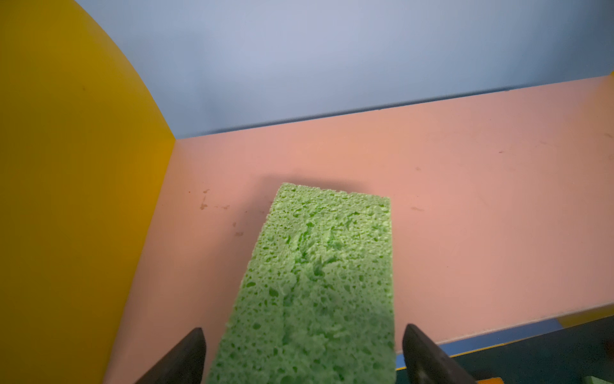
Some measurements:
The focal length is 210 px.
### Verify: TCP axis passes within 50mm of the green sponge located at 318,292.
Yep.

